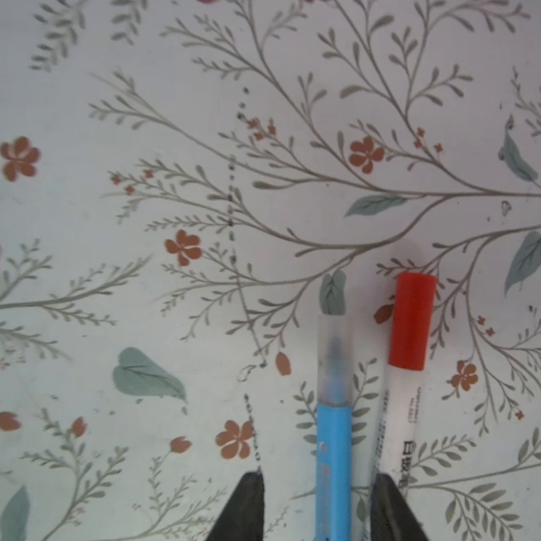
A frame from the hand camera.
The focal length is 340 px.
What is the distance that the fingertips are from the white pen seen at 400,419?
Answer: 6.0 centimeters
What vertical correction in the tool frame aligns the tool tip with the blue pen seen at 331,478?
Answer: Down 3.9 centimeters
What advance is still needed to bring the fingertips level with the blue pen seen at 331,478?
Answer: 3.3 centimeters
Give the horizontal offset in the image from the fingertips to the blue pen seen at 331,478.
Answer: Right 0.7 centimeters
